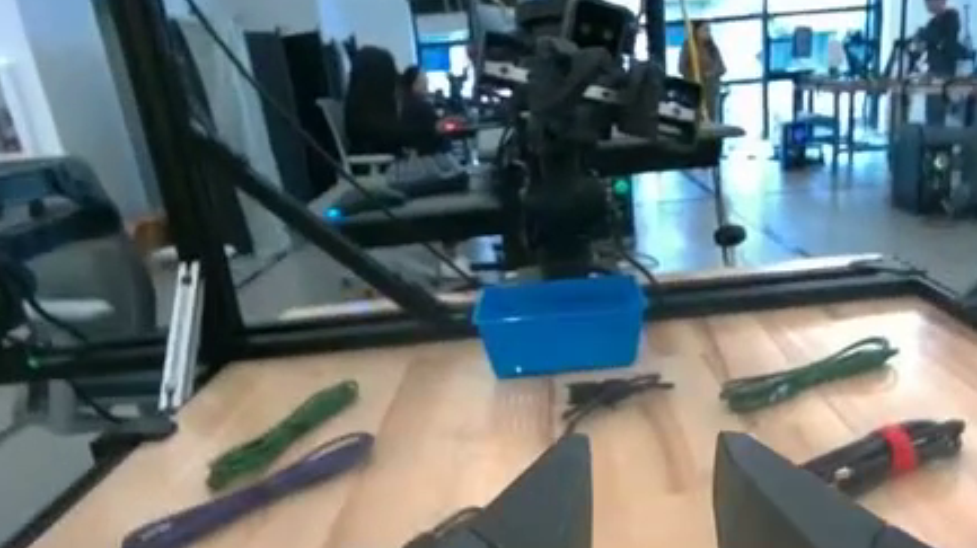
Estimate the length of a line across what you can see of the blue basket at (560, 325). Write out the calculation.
Physical size ≈ 14.0 cm
Edges: (480, 334), (642, 317)
Size in the image = √((642 - 480)² + (334 - 317)²) = 163 px
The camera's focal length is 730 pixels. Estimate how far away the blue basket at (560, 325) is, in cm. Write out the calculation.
Depth = focal length × physical size / size in the image = 730 × 14.0 / 163 = 62.7 cm
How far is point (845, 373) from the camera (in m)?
0.598
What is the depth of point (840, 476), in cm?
42.9
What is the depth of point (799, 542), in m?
0.073
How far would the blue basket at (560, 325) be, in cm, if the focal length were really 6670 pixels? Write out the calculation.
Depth = focal length × physical size / size in the image = 6670 × 14.0 / 163 = 572.9 cm
